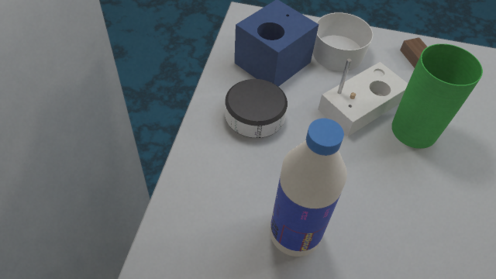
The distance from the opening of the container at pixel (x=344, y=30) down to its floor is 1.6 in.
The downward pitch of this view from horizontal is 53°.
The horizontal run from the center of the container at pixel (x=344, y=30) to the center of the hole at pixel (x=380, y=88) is 4.5 in.
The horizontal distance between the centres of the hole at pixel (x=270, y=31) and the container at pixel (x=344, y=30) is 4.9 in.
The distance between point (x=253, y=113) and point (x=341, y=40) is 9.6 in.
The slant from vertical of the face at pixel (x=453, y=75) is 1°.
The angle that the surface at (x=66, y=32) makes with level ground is 90°.
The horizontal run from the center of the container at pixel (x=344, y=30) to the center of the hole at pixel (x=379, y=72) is 3.4 in.
